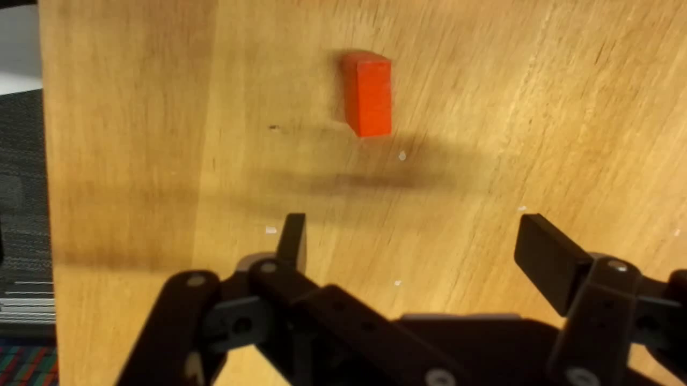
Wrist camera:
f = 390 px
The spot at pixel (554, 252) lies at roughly 13.4 centimeters from the camera.
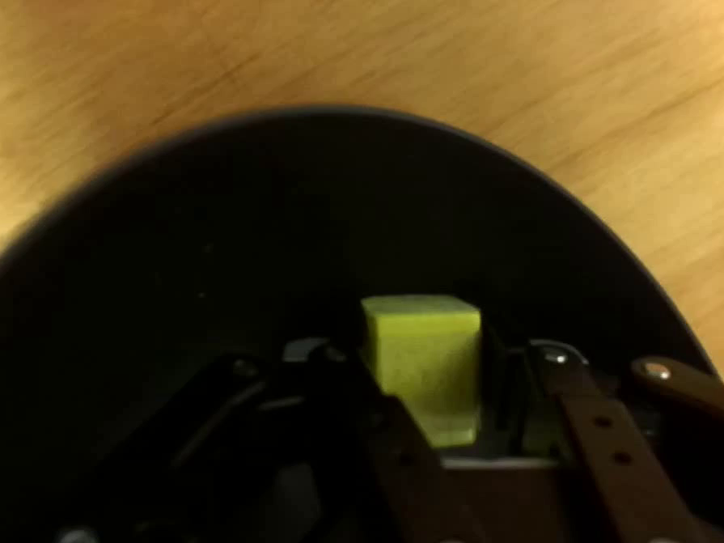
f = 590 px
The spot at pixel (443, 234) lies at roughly 15.8 centimeters from the camera.
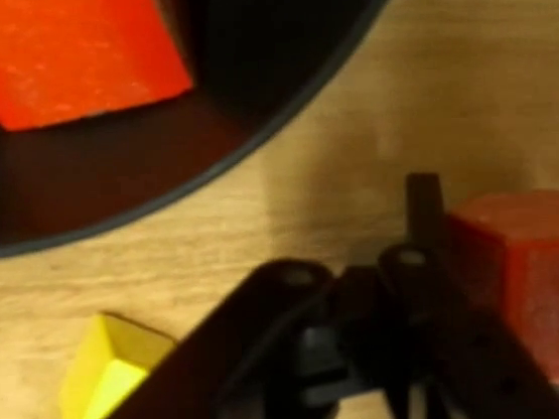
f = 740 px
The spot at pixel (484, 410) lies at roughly 8.1 centimeters from the camera.
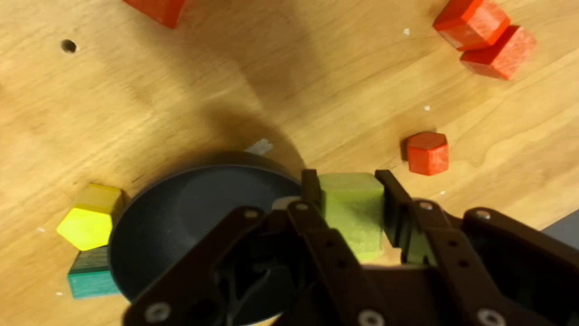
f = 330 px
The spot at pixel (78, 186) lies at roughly 27.7 centimeters from the camera.
